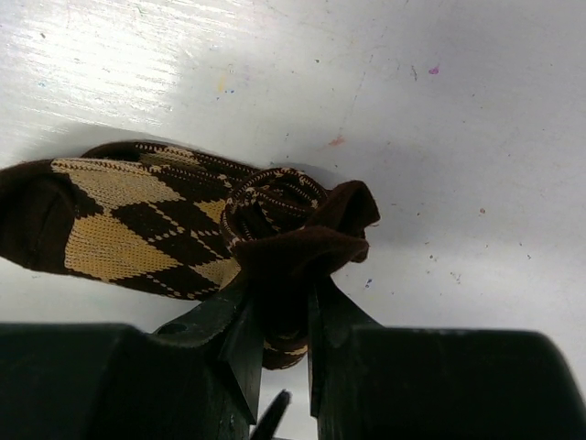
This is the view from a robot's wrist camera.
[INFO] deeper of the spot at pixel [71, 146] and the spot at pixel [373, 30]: the spot at pixel [71, 146]
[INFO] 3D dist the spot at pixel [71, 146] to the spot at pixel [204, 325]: 4.3 in
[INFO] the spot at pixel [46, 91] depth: 5.1 in
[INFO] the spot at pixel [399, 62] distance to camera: 4.8 in
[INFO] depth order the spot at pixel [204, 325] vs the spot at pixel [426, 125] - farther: the spot at pixel [426, 125]
